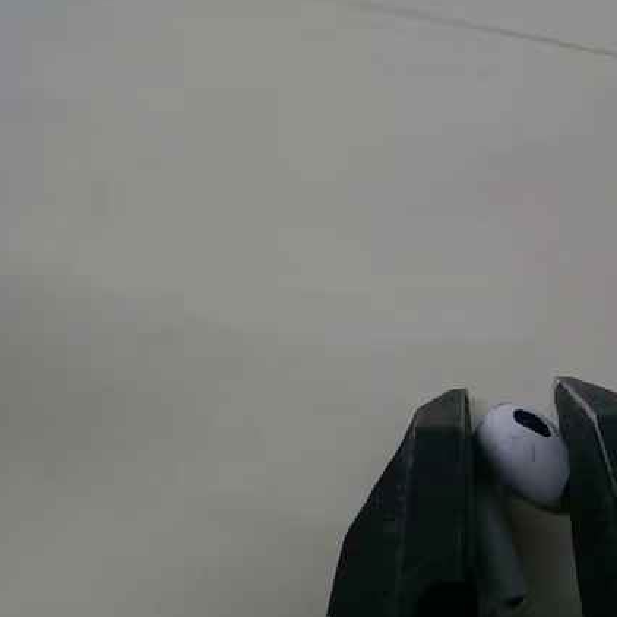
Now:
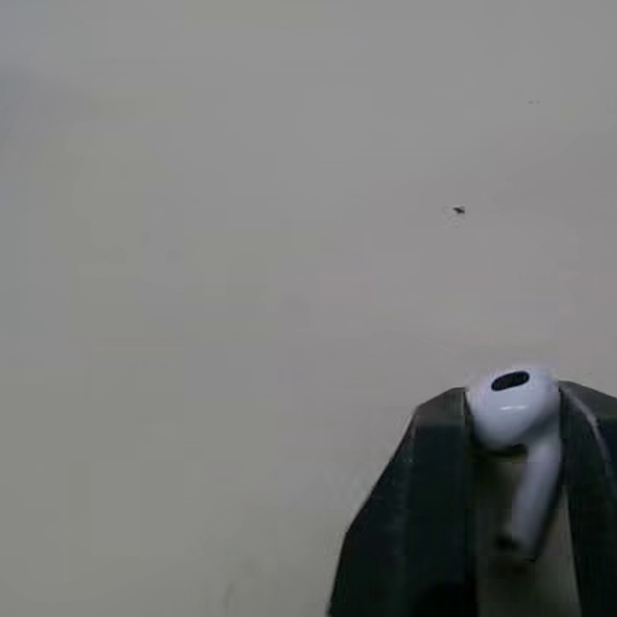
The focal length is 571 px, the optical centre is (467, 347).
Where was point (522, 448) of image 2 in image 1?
moved
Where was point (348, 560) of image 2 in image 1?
on the gripper
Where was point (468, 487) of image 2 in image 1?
on the gripper
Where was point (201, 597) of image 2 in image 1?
out of view
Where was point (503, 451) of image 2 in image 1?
moved
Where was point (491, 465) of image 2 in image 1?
moved
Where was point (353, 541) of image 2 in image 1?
on the gripper
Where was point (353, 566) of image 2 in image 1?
on the gripper
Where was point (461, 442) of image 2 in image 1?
on the gripper
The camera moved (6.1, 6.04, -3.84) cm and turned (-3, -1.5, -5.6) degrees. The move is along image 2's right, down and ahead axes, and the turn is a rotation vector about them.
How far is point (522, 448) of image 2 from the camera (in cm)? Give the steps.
Same point in image 1: it moved, so can't triangulate
Depth by eye ≈ 9.2 cm
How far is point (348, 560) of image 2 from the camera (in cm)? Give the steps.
Same point in image 1: it moves with the camera, so can't triangulate
Depth by eye ≈ 6.3 cm
